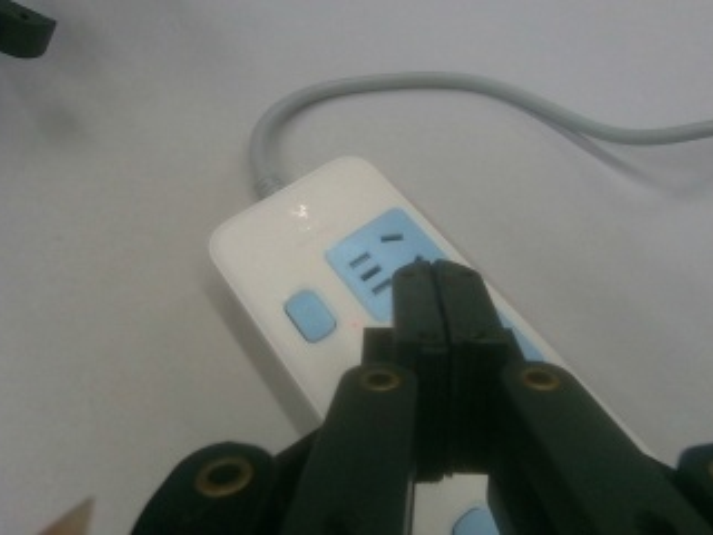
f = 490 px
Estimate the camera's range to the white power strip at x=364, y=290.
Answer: 16.1cm
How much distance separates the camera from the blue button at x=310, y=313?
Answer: 15.9cm
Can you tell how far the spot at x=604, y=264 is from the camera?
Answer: 19.5cm
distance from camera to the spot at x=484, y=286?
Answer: 10.0cm
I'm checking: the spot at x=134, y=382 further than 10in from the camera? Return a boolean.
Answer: false
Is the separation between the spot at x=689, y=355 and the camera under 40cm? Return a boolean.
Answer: true
